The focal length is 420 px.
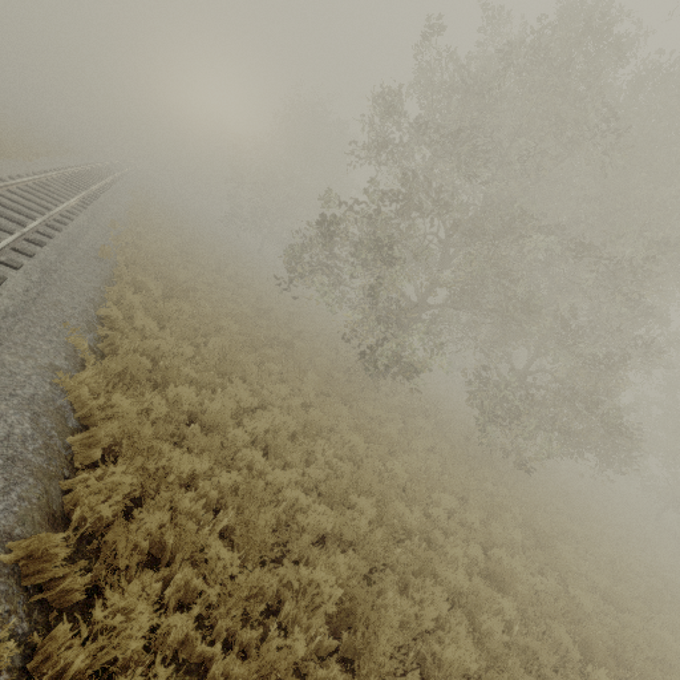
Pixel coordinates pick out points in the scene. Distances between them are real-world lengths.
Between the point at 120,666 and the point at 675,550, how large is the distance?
2571 centimetres

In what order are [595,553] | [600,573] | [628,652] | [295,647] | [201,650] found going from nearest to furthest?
[201,650], [295,647], [628,652], [600,573], [595,553]

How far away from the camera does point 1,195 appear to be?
43.4 feet

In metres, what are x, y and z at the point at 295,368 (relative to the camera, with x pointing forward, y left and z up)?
(14.65, 1.49, -0.95)

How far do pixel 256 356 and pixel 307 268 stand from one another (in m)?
7.25

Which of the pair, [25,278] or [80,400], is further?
[25,278]

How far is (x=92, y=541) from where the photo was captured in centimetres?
507

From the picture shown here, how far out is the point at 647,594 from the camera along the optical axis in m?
12.2

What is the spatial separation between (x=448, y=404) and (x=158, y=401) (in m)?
20.2

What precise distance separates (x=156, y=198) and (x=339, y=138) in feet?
62.6

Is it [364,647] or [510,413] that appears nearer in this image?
[364,647]

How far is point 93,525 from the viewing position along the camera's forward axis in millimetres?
5142

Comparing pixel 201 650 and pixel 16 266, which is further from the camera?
pixel 16 266

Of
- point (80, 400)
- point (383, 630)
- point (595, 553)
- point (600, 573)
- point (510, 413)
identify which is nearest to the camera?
point (383, 630)

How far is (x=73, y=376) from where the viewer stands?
700 centimetres

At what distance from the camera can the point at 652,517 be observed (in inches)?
1026

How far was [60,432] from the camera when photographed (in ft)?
19.0

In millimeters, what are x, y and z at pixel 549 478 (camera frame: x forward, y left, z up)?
(20229, -10045, -6600)

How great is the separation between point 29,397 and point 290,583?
14.1ft

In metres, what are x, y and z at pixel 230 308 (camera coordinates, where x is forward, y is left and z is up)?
(17.10, 4.34, 1.28)
